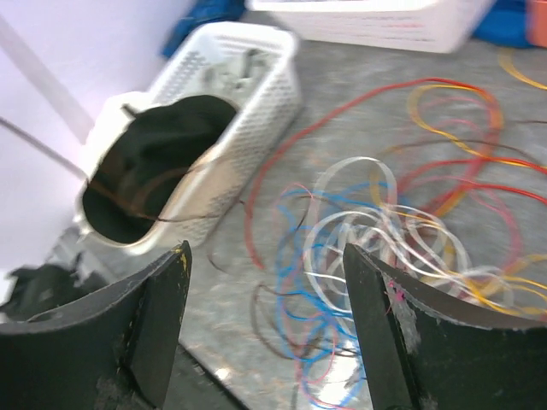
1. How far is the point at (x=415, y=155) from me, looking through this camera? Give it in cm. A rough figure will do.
37 centimetres
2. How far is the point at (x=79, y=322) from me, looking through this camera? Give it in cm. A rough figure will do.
7 centimetres
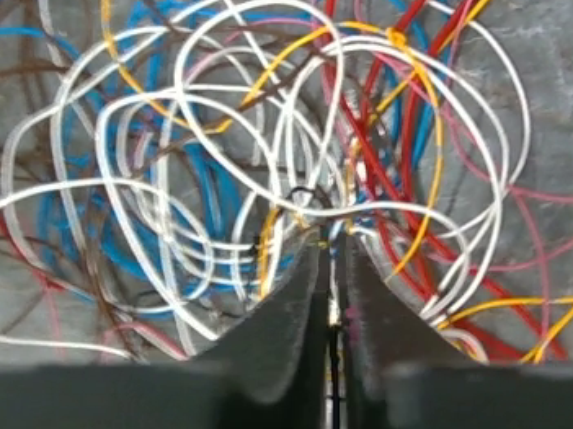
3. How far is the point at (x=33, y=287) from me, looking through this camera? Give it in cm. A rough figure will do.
31 centimetres
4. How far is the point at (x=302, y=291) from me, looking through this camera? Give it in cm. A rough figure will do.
11 centimetres
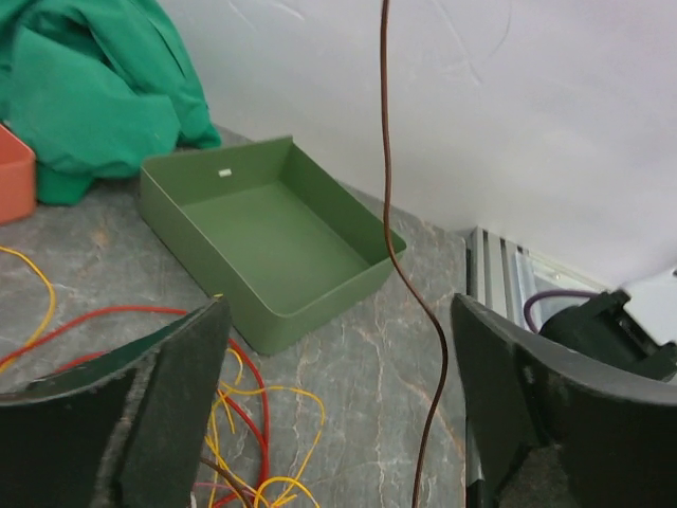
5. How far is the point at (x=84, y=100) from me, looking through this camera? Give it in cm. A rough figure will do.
34 centimetres
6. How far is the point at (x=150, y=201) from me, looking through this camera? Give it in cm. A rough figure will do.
37 centimetres
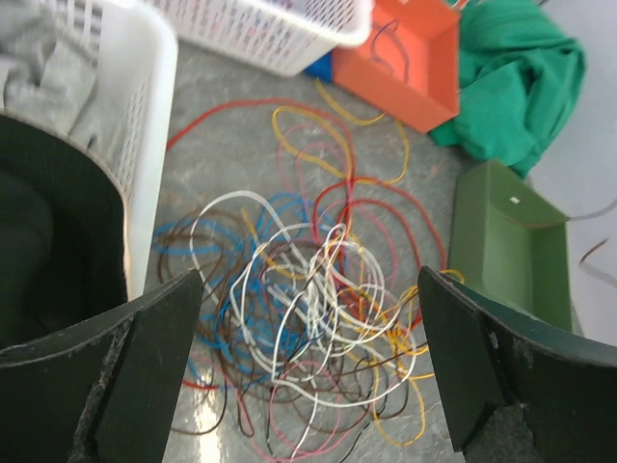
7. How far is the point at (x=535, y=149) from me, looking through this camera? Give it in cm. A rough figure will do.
60 centimetres
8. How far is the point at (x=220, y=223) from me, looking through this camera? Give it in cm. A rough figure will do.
36 centimetres
